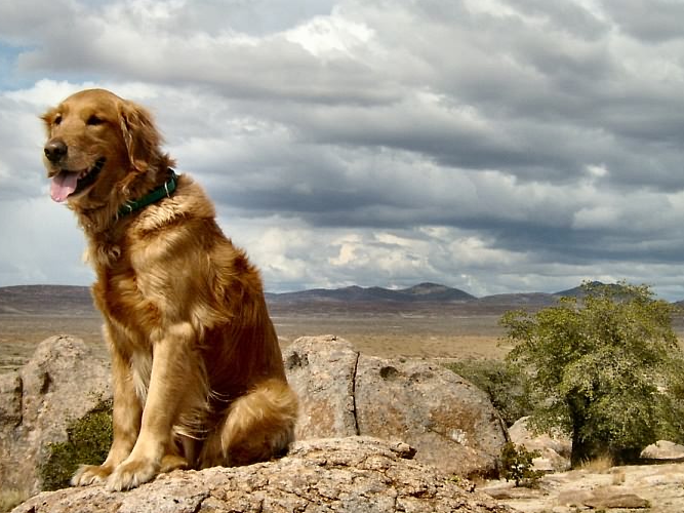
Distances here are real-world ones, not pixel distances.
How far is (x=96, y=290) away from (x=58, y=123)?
106 centimetres

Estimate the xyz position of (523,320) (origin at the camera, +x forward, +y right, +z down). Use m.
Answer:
(27.18, 5.21, 1.84)

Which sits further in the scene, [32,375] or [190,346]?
[32,375]

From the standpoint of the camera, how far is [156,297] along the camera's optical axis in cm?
552

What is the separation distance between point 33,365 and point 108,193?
14.8 metres

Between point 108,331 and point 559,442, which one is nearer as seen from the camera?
point 108,331

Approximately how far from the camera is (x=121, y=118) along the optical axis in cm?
572

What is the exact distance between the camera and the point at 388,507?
5.78 meters

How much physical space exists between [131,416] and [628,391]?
20055 millimetres

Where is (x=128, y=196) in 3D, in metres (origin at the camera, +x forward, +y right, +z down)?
(5.71, -1.28, -0.36)

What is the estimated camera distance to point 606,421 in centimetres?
2378

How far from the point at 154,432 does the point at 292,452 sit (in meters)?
1.07

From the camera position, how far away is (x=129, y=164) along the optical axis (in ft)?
18.9

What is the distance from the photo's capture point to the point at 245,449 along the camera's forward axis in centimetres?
604

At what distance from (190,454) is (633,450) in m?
20.9

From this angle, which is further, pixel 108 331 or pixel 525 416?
pixel 525 416

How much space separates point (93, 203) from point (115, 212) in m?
0.14

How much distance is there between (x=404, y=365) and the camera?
2064 cm

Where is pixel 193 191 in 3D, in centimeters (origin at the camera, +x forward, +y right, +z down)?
(592, -93, -41)

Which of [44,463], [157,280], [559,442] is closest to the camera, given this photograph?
[157,280]

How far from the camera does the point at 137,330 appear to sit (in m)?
5.65

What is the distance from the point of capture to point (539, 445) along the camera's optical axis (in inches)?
1071

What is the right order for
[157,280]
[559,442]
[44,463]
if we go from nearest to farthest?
[157,280] → [44,463] → [559,442]
